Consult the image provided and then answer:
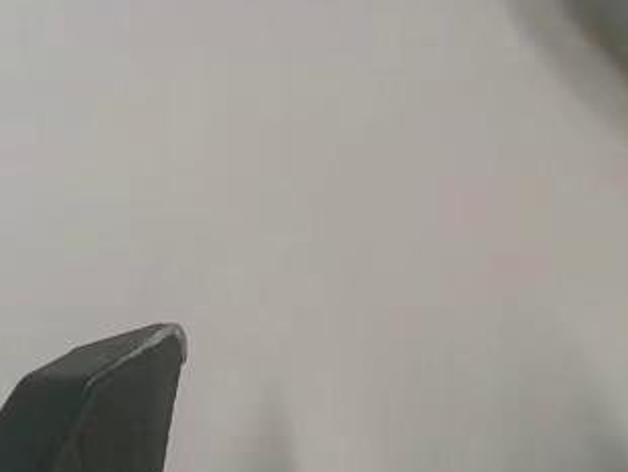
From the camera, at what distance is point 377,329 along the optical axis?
13.8 centimetres

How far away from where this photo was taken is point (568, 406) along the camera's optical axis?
12.3 cm

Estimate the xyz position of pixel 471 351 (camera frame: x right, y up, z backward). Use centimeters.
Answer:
(2.7, -2.0, -13.2)

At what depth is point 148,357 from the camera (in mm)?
90

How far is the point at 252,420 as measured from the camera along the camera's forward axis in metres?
0.130

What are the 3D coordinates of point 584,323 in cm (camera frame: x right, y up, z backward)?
(4.7, -1.5, -13.2)

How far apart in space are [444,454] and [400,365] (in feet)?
0.058

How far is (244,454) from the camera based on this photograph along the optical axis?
12.6 cm

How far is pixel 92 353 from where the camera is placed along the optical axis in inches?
3.37

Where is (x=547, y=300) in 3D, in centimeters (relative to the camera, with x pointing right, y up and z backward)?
(4.1, -1.1, -13.7)

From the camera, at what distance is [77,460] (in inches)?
2.74

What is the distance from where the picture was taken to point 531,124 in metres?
0.166

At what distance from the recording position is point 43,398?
7.4 centimetres
